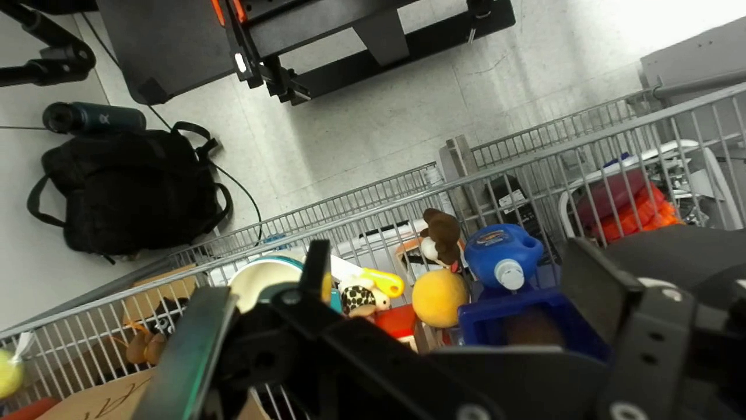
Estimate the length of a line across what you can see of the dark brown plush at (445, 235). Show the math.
True span ≈ 6.5 cm
Opposite edges: (425, 210), (460, 255)
Span in pixels = √((460 − 425)² + (255 − 210)²) = 57 px
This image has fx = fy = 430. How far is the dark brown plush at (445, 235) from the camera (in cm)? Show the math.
Depth = focal length × true span / span in pixels = 430 × 6.5 / 57 = 49.0 cm
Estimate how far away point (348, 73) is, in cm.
110.6
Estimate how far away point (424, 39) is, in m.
1.06
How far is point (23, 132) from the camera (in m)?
1.01
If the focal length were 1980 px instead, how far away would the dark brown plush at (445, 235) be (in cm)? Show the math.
Depth = focal length × true span / span in pixels = 1980 × 6.5 / 57 = 225.8 cm
